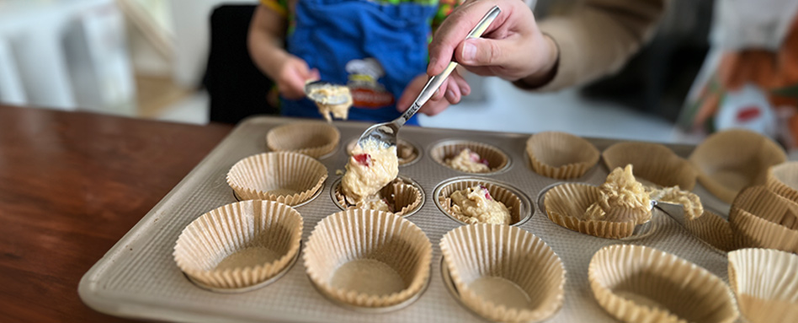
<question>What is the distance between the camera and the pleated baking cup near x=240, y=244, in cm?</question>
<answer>30.1 cm</answer>
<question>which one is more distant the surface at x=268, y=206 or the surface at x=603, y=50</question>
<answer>the surface at x=603, y=50</answer>
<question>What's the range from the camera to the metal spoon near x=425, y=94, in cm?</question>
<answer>32.2 cm</answer>
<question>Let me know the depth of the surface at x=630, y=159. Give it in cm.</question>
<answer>39.5 cm</answer>
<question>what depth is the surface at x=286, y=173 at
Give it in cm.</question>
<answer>36.1 cm</answer>
